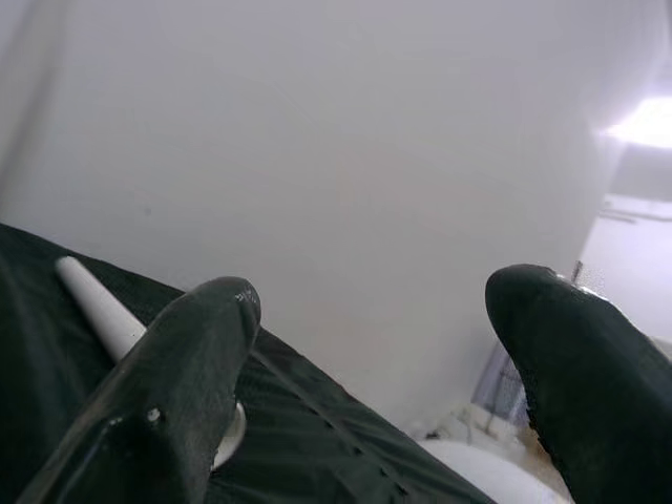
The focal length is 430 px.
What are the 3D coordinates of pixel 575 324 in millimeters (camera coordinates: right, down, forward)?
(42, 14, 74)

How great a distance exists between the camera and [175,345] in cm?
6.6

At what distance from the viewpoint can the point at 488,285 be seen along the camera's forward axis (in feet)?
0.35

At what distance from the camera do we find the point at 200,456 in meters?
0.07

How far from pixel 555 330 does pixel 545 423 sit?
0.02m

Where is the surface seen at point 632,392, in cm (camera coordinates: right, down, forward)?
(4.3, 2.1, 6.2)

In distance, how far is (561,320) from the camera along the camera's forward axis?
77 millimetres

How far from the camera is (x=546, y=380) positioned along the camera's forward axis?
7.8 centimetres

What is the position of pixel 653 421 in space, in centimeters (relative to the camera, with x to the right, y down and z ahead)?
(4.4, 2.5, 6.0)

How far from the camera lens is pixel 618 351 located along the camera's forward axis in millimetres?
66

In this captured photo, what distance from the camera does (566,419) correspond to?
0.07 m

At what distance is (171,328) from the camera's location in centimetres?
7.1

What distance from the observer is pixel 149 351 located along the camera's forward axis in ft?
0.21
